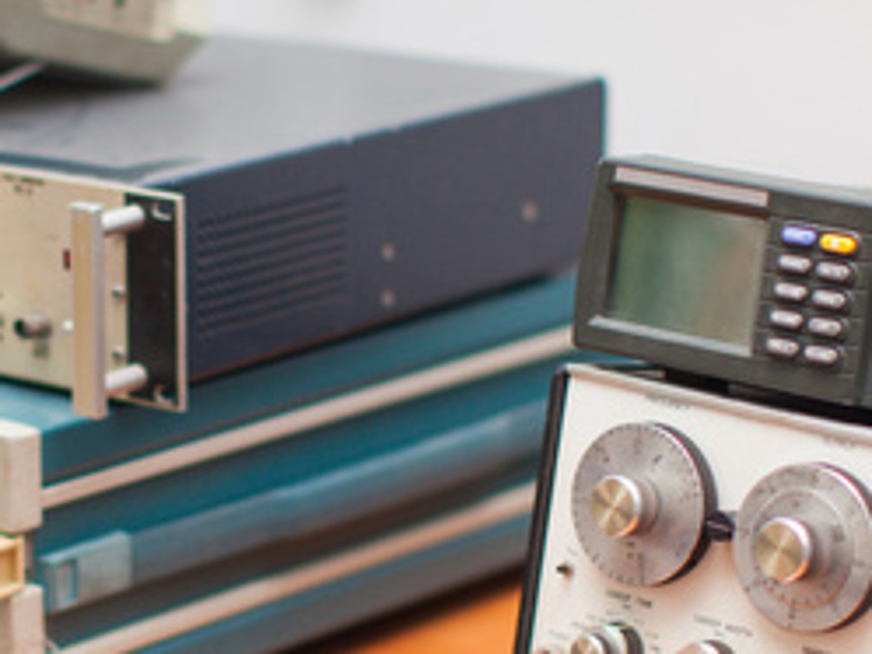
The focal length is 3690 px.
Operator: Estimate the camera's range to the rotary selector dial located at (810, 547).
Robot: Approximately 133.5 centimetres.
